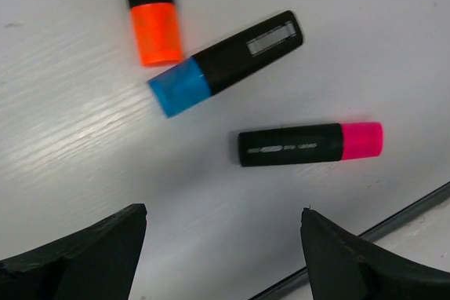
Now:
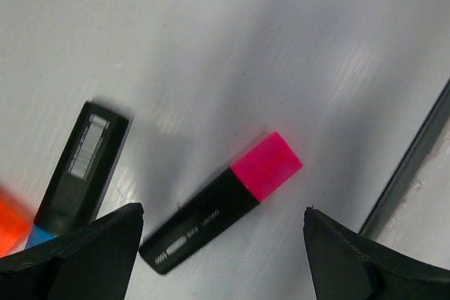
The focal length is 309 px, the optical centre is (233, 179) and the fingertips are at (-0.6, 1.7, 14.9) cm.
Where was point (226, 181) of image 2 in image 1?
[333, 130]
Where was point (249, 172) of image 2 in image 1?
[350, 135]
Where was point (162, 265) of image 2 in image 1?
[250, 157]
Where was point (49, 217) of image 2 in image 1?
[209, 62]
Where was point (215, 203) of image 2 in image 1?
[317, 139]
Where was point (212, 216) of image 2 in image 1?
[309, 146]
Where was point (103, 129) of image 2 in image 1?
[288, 35]
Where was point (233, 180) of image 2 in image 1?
[338, 132]
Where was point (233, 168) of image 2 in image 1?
[341, 125]
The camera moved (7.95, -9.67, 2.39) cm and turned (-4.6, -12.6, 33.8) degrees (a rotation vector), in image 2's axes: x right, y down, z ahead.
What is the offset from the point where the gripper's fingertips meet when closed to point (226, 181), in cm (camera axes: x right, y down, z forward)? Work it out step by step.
Same point in image 1: (333, 130)
Lens distortion: small
Corrected for the turn = (333, 130) rotated by (4.6, 12.6, -33.8) degrees = (355, 26)
Disparity in y = 26 − 181 = -155 px
Pixels from centre = 26 − 179 = -153 px
Depth = (focal length × move down − pixels from centre × move ahead) ÷ disparity = (309 × (-9.67) − (-153) × 2.39) ÷ (-155) = (-2988.03 − (-365.67)) ÷ (-155) = -2622.36 ÷ (-155) = 16.9 cm
Right of the camera = (x − centre x) × depth ÷ focal length = (226 − 233) × 16.9 ÷ 309 = -0.4 cm
Down from the camera = (y − centre y) × depth ÷ focal length = (181 − 179) × 16.9 ÷ 309 = 0.1 cm
Offset = (right, down, depth) − fingertips = (-0.4, 0.1, 16.9) − (-0.6, 1.7, 14.9) = (0.2, -1.6, 2.0) cm
Is that point where the fingertips would close? no
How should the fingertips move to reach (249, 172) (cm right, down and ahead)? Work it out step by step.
Same point in image 1: (350, 135)
Lens distortion: small
Corrected for the turn = (350, 135) rotated by (4.6, 12.6, -33.8) degrees = (376, 18)
Disparity in y = 18 − 172 = -154 px
Pixels from centre = 18 − 179 = -161 px
Depth = (focal length × move down − pixels from centre × move ahead) ÷ disparity = (309 × (-9.67) − (-161) × 2.39) ÷ (-154) = (-2988.03 − (-384.79)) ÷ (-154) = -2603.24 ÷ (-154) = 16.9 cm
Right of the camera = (x − centre x) × depth ÷ focal length = (249 − 233) × 16.9 ÷ 309 = 0.9 cm
Down from the camera = (y − centre y) × depth ÷ focal length = (172 − 179) × 16.9 ÷ 309 = -0.4 cm
Offset = (right, down, depth) − fingertips = (0.9, -0.4, 16.9) − (-0.6, 1.7, 14.9) = (1.5, -2.1, 2.0) cm
Is that point where the fingertips would close? no
